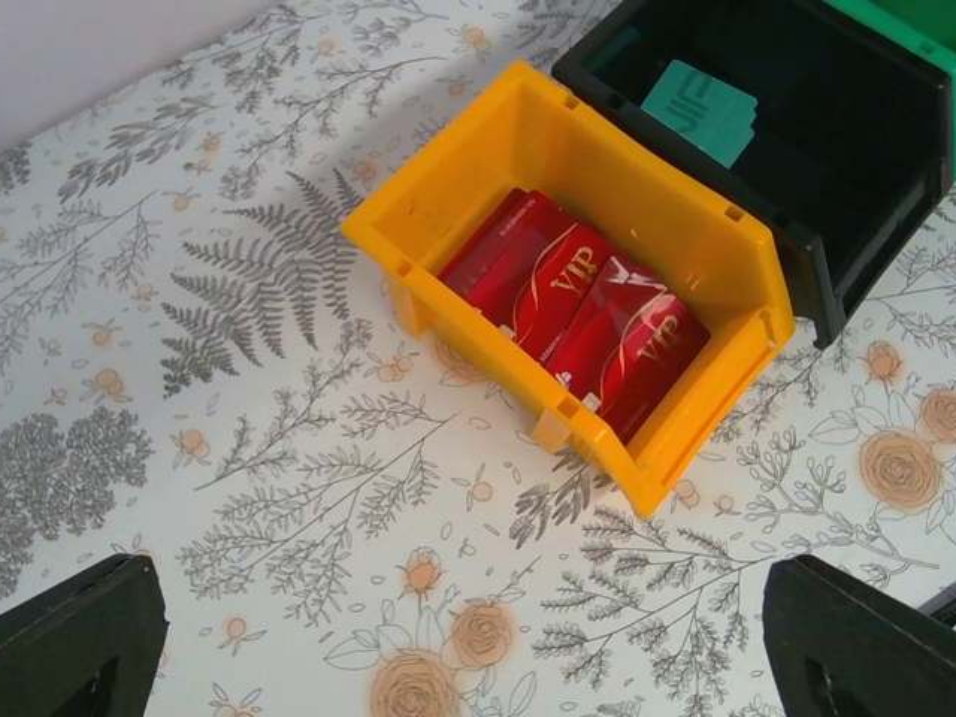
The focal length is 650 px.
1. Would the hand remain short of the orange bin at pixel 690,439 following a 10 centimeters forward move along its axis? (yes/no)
yes
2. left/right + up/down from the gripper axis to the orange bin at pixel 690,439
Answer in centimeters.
10.3 centimeters right / 8.5 centimeters down.
